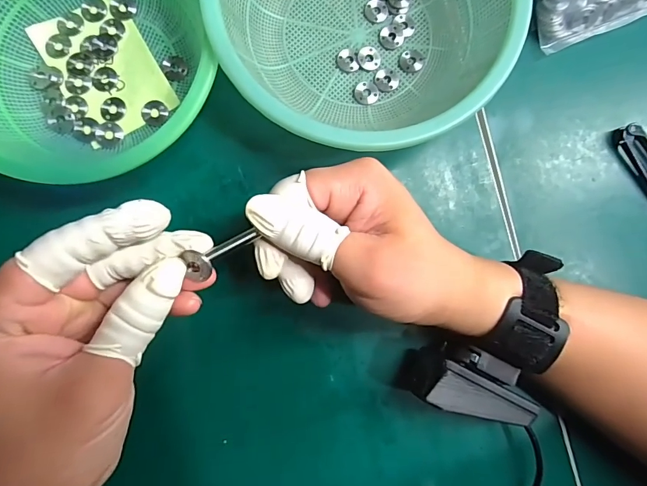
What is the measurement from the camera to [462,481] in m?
0.279

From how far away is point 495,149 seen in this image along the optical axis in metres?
0.286

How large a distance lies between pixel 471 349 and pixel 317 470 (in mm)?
126

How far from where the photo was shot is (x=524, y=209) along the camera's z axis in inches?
11.21

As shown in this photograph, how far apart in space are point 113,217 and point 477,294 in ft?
0.583

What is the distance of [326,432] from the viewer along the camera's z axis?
27.7cm

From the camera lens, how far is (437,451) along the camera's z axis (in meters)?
0.278

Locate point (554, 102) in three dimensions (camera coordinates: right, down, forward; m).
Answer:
(0.171, -0.104, 0.285)

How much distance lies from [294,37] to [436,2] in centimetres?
10.7

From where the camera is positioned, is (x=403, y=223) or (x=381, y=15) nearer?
(x=403, y=223)

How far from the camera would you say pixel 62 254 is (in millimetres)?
169

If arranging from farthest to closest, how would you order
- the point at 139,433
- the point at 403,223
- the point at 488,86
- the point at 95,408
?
the point at 139,433 > the point at 488,86 > the point at 403,223 > the point at 95,408

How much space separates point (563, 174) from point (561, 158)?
1.2 centimetres

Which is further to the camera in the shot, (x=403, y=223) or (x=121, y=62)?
(x=121, y=62)

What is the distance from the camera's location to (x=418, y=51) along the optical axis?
0.278 metres

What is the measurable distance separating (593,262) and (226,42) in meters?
0.290

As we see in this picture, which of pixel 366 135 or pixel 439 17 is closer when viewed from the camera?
pixel 366 135

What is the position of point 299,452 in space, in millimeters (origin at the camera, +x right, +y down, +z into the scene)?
(-14, 131, 277)

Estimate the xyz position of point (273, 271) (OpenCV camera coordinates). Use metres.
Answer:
(-0.024, 0.013, 0.205)

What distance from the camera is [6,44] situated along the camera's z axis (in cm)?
26.1

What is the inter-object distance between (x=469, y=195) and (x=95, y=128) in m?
0.260

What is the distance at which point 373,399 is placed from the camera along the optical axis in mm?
278

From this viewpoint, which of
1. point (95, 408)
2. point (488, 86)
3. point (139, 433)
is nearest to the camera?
point (95, 408)
